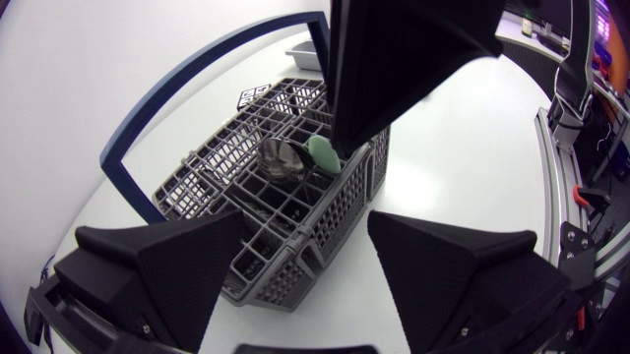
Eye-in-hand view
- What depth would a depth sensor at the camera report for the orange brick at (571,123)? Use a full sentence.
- This image doesn't seem to have an orange brick in it.
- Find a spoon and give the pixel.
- (281,156)
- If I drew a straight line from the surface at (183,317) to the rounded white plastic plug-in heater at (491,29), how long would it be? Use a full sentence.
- This photo doesn't show any rounded white plastic plug-in heater.
